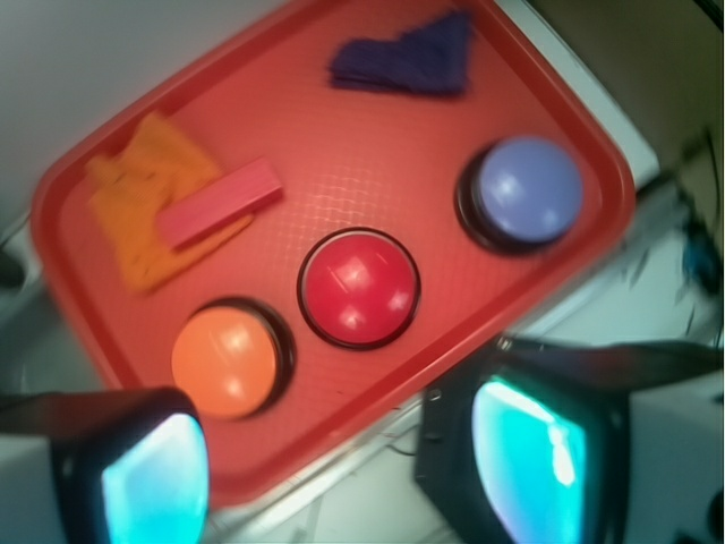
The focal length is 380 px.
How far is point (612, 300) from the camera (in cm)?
27.2
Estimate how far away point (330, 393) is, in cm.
27.6
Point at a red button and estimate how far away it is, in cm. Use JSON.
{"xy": [359, 287], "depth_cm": 24.5}
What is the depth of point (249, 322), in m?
0.245
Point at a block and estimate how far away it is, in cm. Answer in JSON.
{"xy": [220, 202], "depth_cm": 27.1}
